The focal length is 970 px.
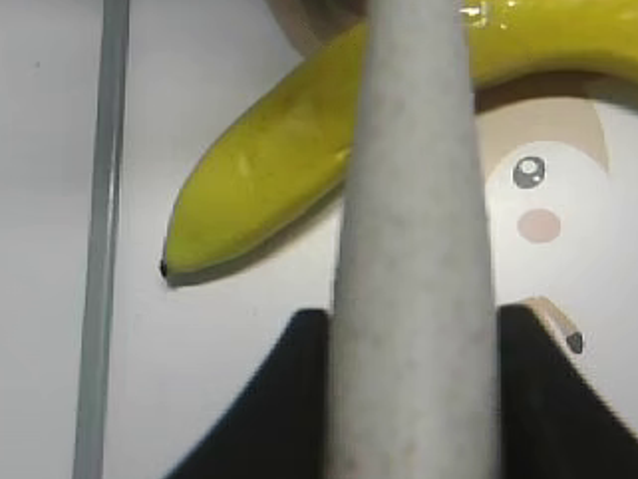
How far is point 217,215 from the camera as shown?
272 millimetres

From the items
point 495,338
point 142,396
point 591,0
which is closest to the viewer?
point 495,338

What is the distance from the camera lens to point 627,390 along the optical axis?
28.5 centimetres

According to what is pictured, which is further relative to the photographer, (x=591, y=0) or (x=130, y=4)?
(x=130, y=4)

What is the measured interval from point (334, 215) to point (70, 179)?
0.268ft

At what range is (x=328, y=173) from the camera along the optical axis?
272 mm

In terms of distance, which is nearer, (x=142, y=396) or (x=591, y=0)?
(x=591, y=0)

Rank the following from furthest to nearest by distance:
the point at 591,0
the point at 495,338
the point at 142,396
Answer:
1. the point at 142,396
2. the point at 591,0
3. the point at 495,338

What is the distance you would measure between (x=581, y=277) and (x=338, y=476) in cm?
21.7

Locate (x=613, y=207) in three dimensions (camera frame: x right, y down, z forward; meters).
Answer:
(0.090, -0.010, 0.293)

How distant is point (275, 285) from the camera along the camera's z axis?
0.970 ft

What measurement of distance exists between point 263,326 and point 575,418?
0.683ft

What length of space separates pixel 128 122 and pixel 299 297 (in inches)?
3.00

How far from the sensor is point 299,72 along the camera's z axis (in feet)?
0.894

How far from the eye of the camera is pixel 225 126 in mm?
305

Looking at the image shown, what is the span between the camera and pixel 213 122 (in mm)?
305

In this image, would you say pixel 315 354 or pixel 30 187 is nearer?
pixel 315 354

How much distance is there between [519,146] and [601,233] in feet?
0.121

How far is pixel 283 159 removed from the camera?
26.9cm

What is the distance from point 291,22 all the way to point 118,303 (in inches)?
3.98

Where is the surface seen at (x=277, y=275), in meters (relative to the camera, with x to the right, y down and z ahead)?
(-0.012, 0.011, 0.296)

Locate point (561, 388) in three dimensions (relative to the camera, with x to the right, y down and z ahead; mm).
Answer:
(24, 15, 96)

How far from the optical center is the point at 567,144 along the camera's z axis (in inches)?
11.69
